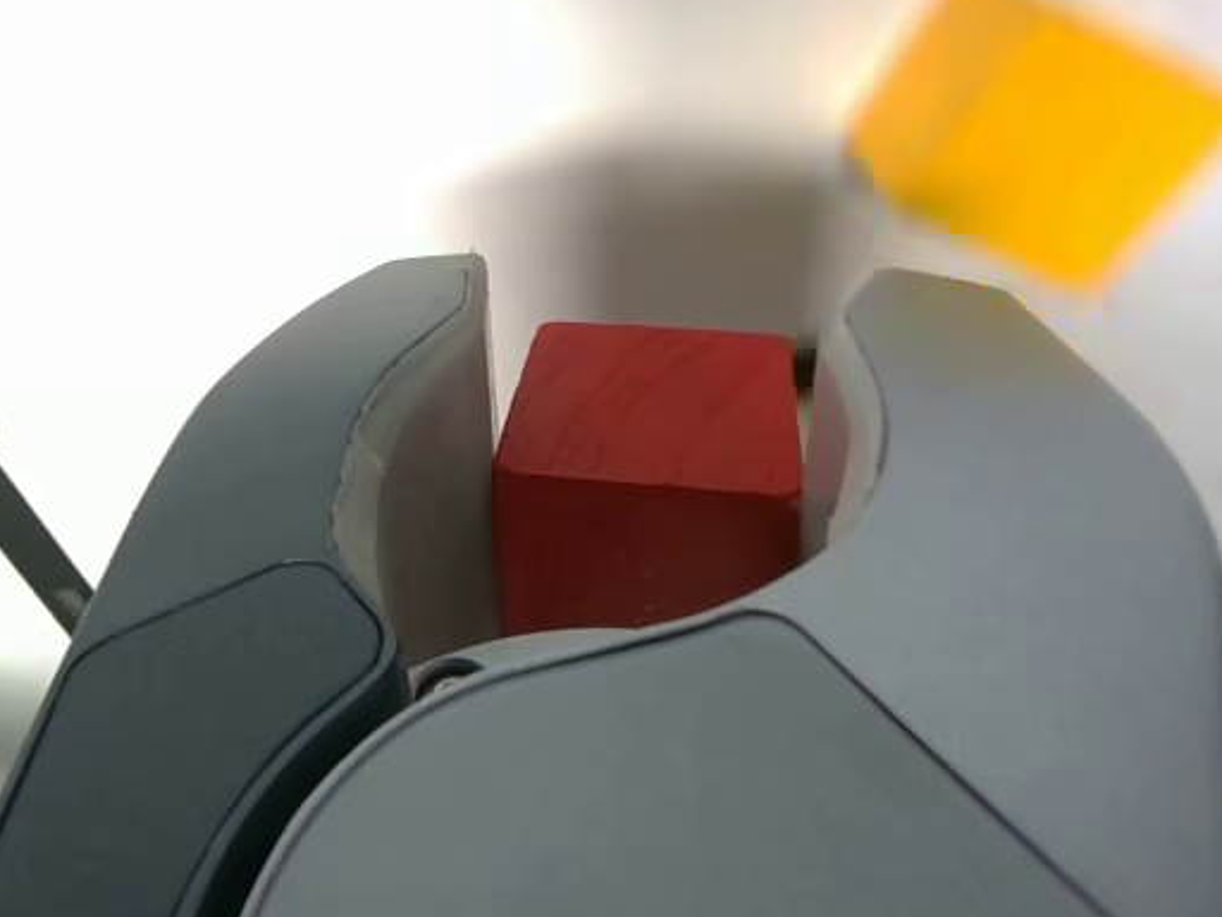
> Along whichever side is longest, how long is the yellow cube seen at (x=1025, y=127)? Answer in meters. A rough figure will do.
0.05
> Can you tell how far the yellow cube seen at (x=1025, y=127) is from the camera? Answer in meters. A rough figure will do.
0.15
